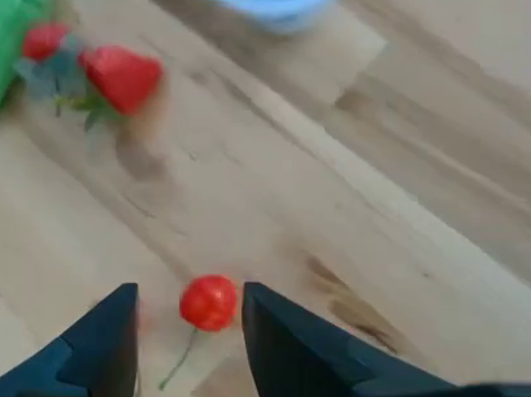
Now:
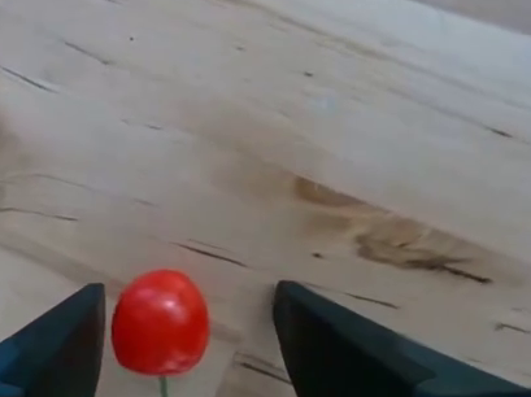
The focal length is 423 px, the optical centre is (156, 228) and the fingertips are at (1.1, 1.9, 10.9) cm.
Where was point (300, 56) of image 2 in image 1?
[336, 193]
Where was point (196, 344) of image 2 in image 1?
[227, 318]
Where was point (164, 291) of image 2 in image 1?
[217, 286]
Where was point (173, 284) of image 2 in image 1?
[222, 284]
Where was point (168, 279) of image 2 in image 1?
[220, 281]
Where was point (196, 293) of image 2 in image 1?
[233, 292]
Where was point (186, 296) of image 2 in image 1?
[227, 292]
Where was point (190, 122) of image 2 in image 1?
[268, 208]
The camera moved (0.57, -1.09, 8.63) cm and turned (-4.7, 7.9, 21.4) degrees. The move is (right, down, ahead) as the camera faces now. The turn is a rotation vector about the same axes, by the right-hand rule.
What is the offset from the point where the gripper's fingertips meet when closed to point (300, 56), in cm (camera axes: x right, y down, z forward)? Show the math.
In image 1: (336, 193)
Lens distortion: small
Corrected for the turn = (336, 193) rotated by (4.7, -7.9, -21.4) degrees = (244, 110)
Disparity in x = 244 − 300 = -56 px
Pixels from centre = 244 − 156 = 88 px
Depth = (focal length × move right − pixels from centre × move ahead) ÷ disparity = (423 × 0.57 − 88 × 8.63) ÷ (-56) = (241.11 − 759.44) ÷ (-56) = -518.33 ÷ (-56) = 9.3 cm
Right of the camera = (x − centre x) × depth ÷ focal length = (300 − 156) × 9.3 ÷ 423 = 3.2 cm
Down from the camera = (y − centre y) × depth ÷ focal length = (56 − 228) × 9.3 ÷ 423 = -3.8 cm
From the fingertips = (right, down, depth) − fingertips = (3.2, -3.8, 9.3) − (1.1, 1.9, 10.9) = (2.1, -5.7, -1.6) cm
Between the fingers? no
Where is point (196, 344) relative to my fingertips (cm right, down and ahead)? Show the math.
In image 1: (227, 318)
Lens distortion: small
Corrected for the turn = (227, 318) rotated by (4.7, -7.9, -21.4) degrees = (190, 261)
Disparity in y = 261 − 344 = -83 px
Pixels from centre = 261 − 228 = 33 px
Depth = (focal length × move down − pixels from centre × move ahead) ÷ disparity = (423 × (-1.09) − 33 × 8.63) ÷ (-83) = (-461.07 − 284.79) ÷ (-83) = -745.86 ÷ (-83) = 9.0 cm
Right of the camera = (x − centre x) × depth ÷ focal length = (196 − 156) × 9.0 ÷ 423 = 0.9 cm
Down from the camera = (y − centre y) × depth ÷ focal length = (344 − 228) × 9.0 ÷ 423 = 2.5 cm
From the fingertips = (right, down, depth) − fingertips = (0.9, 2.5, 9.0) − (1.1, 1.9, 10.9) = (-0.2, 0.6, -1.9) cm
Between the fingers? yes
